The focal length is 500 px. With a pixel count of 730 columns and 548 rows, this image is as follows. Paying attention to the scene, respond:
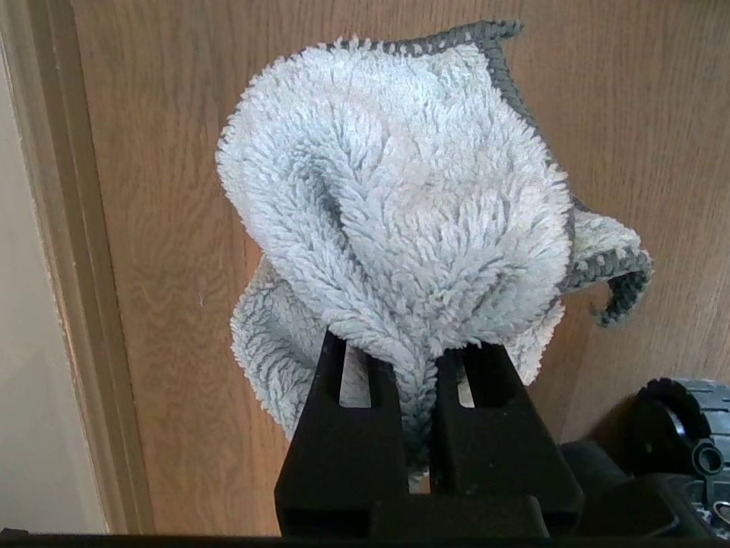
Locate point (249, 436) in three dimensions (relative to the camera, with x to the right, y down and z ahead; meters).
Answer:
(-0.139, 0.194, 0.588)

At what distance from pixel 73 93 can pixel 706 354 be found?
2.199 feet

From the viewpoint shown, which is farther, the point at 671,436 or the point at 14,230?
the point at 671,436

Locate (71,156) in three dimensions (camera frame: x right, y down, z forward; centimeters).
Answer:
(-24.9, -9.9, 41.7)

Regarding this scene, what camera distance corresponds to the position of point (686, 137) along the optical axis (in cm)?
45.2

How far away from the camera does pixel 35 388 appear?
1.360 feet

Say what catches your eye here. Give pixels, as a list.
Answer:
- fluffy pale cloth (404, 198)

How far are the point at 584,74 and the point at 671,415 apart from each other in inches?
12.92

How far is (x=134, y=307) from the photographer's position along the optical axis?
1.688ft

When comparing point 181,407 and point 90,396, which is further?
point 181,407

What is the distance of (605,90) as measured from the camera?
1.433 feet

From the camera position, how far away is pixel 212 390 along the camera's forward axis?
1.838 feet

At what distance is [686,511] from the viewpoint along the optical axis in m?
0.349

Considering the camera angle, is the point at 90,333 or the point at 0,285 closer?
the point at 0,285

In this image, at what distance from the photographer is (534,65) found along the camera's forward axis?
42.9cm

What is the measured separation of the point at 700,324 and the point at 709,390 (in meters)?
0.081

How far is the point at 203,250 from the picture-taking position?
492 millimetres

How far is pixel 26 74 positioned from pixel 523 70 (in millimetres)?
393
